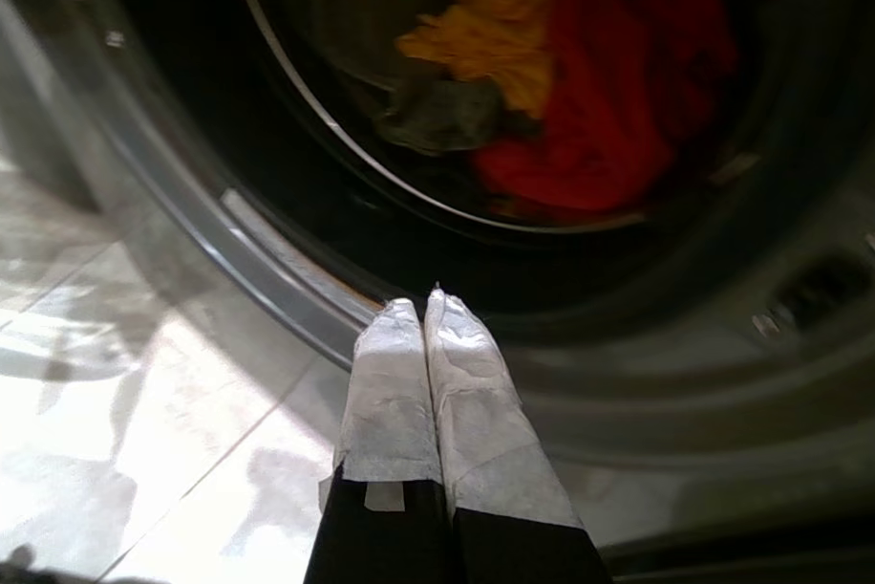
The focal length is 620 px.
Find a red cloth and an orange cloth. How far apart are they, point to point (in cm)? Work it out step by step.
Red cloth: pixel (642, 46), depth ≈ 54.8 cm
Orange cloth: pixel (485, 36), depth ≈ 60.5 cm
Difference across the image ≈ 13.4 cm
Depth difference = 60.5 - 54.8 = 5.7 cm
Straight-line distance = √(difference across the image² + depth difference²) = √(13.4² + 5.7²) = 14.6 cm
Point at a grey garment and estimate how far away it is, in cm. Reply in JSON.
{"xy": [434, 113], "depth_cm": 58.2}
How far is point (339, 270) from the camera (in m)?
0.442
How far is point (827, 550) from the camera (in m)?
0.332
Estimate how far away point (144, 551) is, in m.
0.693
